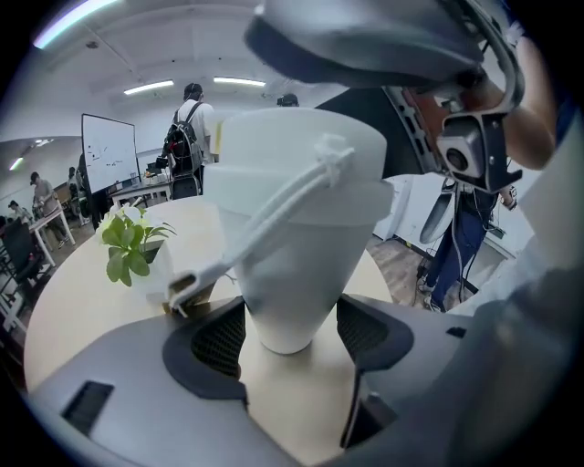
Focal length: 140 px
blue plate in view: No
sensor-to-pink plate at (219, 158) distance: No pink plate visible
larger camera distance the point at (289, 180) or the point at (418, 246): The point at (418, 246)
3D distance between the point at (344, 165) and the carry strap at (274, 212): 2.1 cm
